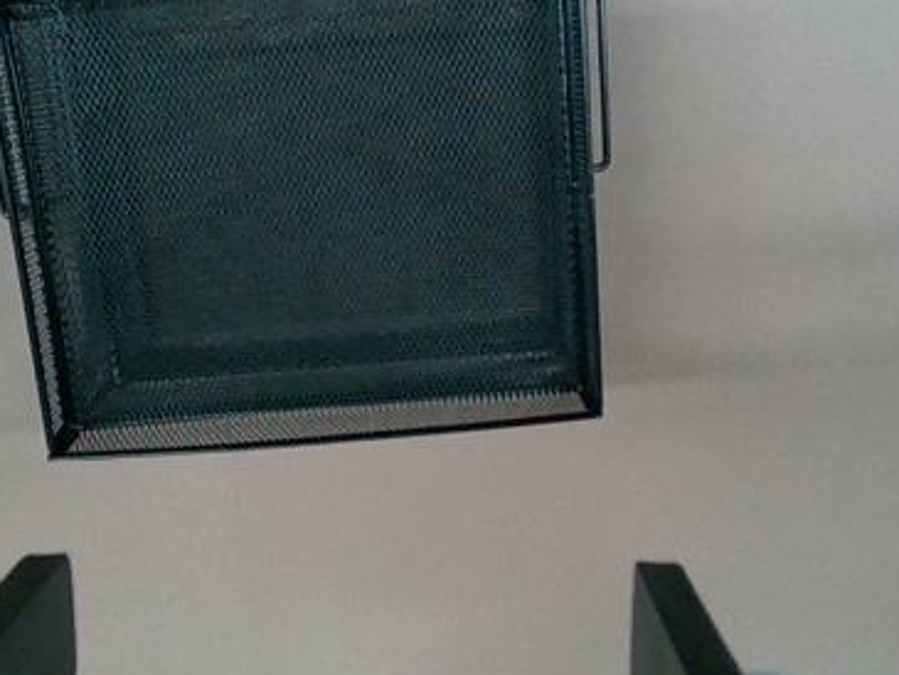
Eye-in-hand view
Please report the distance between the fingertips and the basket near (299, 60). Answer: Approx. 0.40 metres.
